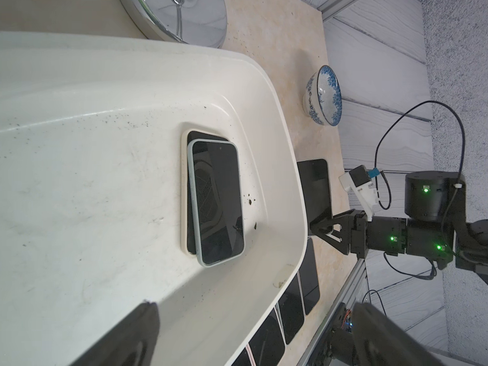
In which lateral direction, left or right, does the top phone located at (218, 202) sit relative to the gripper?
Answer:
Left.
In the direction the gripper is pointing, how far off is the top phone located at (218, 202)? No need to be exact.
Answer:
174mm.
